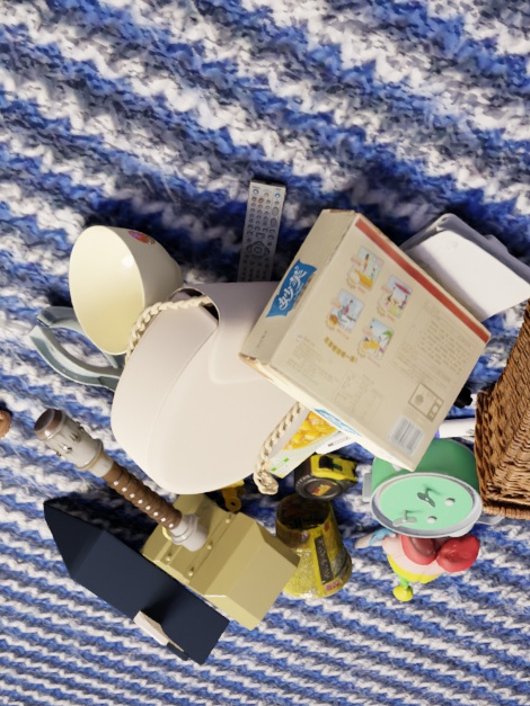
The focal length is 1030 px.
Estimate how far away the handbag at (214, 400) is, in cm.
96.4
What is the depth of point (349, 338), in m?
0.896
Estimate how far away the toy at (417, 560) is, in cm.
125.6
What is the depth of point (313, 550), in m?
1.203
